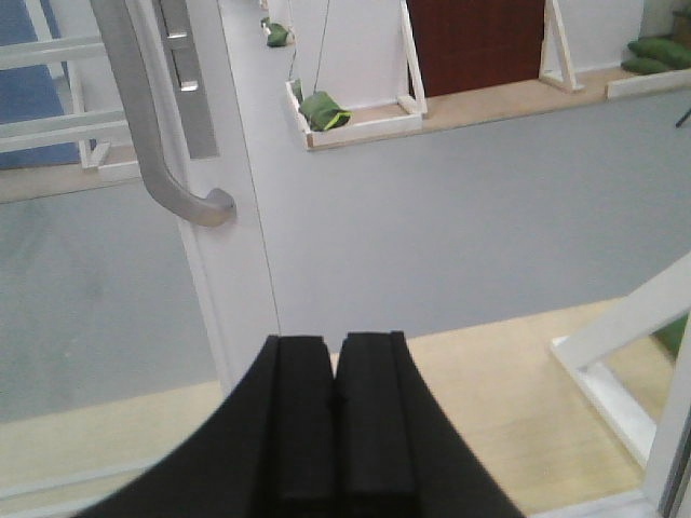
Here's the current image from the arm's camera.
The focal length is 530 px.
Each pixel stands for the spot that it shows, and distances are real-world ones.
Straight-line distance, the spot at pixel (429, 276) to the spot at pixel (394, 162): 94 centimeters.
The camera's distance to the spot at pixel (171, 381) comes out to 63 centimeters.
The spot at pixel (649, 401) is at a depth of 119 centimeters.
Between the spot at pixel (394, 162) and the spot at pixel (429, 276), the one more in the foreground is the spot at pixel (429, 276).
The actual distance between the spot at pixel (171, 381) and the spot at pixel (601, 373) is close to 97 centimeters.
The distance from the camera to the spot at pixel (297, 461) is 8 centimeters.
